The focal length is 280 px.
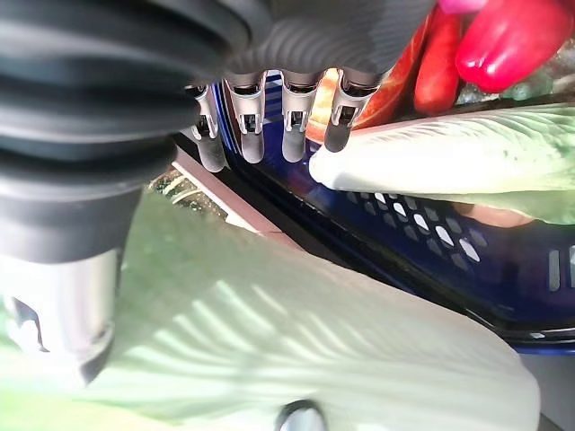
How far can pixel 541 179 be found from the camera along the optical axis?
221mm

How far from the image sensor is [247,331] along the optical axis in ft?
0.32

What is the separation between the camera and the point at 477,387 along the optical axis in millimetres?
111

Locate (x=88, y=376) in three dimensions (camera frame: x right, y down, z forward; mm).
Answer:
(-49, 40, 76)

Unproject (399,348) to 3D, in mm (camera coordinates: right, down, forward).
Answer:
(49, 47, 111)

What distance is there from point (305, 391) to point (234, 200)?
0.28 metres

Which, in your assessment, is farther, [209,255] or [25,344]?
[209,255]

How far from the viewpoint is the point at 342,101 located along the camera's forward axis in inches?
5.54

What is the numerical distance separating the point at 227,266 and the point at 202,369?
0.03 meters

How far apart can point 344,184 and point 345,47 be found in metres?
0.26

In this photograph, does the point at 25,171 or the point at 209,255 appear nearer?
the point at 25,171

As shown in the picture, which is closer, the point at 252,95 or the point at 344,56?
the point at 344,56

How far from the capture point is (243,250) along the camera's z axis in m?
0.11

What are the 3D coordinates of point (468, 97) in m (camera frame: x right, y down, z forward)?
(0.206, -0.139, 0.304)

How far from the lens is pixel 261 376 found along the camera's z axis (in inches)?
3.83

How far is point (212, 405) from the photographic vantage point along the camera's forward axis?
0.09 m

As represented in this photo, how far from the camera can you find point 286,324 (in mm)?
103

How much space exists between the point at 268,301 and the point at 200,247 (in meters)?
0.03

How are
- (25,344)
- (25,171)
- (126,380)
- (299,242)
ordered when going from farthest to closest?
1. (299,242)
2. (126,380)
3. (25,344)
4. (25,171)

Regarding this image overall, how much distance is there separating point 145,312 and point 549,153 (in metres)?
0.28

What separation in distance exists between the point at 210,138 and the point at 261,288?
8.4cm

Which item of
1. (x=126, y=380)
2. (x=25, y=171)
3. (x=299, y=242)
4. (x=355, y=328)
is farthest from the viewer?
(x=299, y=242)

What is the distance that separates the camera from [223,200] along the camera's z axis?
1.175ft
